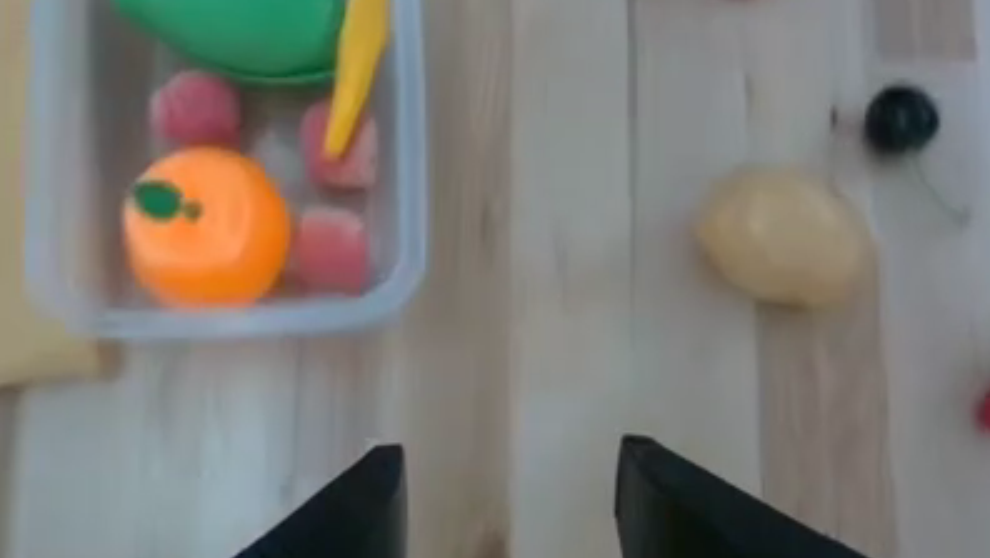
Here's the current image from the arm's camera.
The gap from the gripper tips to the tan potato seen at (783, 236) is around 0.191 m.
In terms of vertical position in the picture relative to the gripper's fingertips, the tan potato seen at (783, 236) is further up.
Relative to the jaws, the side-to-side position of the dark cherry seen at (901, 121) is 0.154 m right.
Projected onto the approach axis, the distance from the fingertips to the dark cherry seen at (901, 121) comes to 0.197 m.
